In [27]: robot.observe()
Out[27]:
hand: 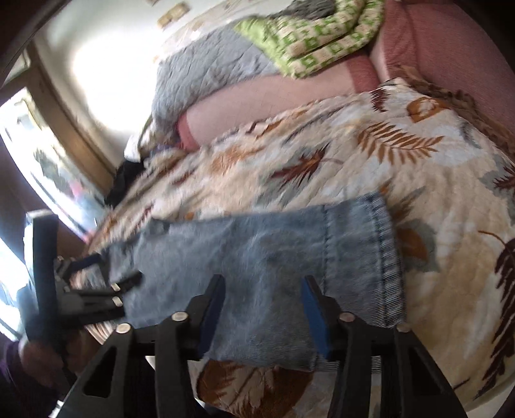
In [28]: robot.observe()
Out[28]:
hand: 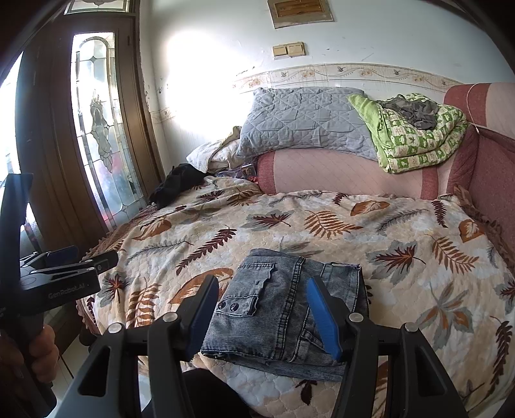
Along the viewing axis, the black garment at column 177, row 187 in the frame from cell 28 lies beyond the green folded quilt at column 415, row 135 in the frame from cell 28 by 437 mm.
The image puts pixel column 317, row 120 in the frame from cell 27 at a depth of 404 mm.
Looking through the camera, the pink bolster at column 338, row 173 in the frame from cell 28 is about 700 mm away.
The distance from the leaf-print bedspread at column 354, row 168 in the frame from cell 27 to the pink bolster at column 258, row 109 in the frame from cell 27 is 482 mm.
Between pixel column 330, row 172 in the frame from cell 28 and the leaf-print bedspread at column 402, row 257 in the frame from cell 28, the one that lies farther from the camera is pixel column 330, row 172 in the frame from cell 28.
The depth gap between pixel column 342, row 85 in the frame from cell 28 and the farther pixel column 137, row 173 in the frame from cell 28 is 407 mm.
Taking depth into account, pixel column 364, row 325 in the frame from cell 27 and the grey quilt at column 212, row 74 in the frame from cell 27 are 743 mm apart.
